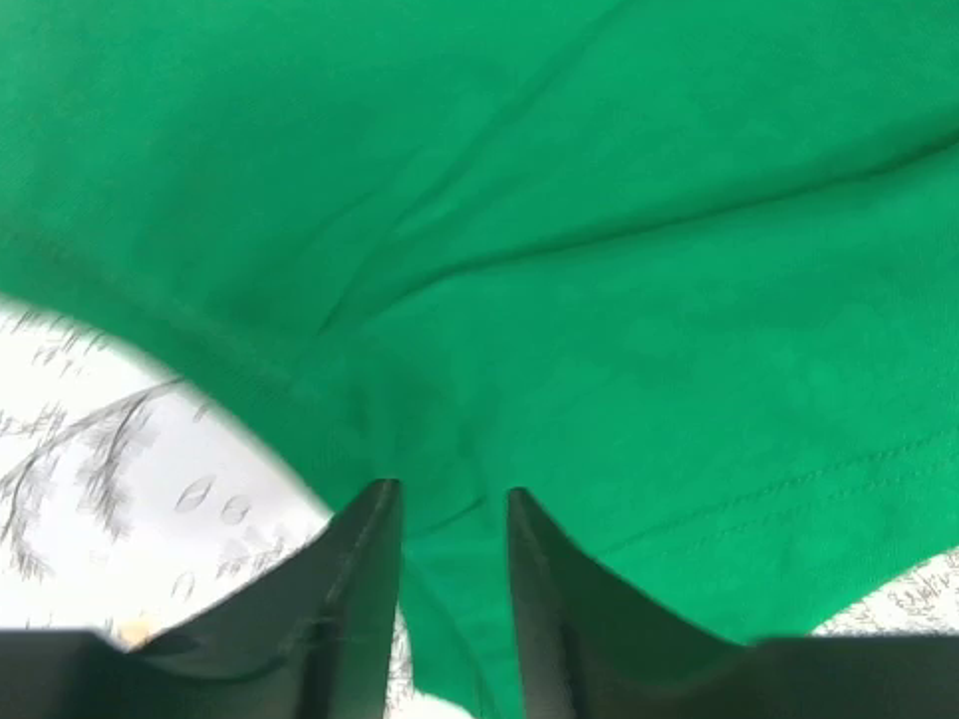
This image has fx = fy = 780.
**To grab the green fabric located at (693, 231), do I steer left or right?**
From what I can see, right.

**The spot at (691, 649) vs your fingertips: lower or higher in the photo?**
The spot at (691, 649) is lower in the photo.

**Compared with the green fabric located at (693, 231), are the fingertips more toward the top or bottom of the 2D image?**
The fingertips are closer to the bottom edge than the green fabric located at (693, 231).

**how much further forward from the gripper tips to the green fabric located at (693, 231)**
Still 5.6 cm.

